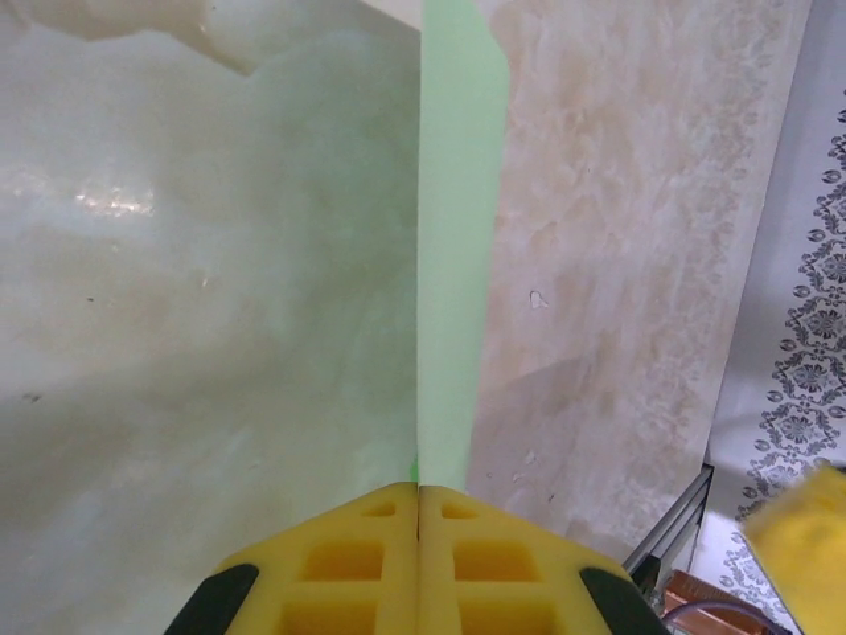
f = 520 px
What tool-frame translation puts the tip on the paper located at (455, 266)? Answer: right: 1.1 cm, then up: 1.8 cm, then forward: 8.0 cm
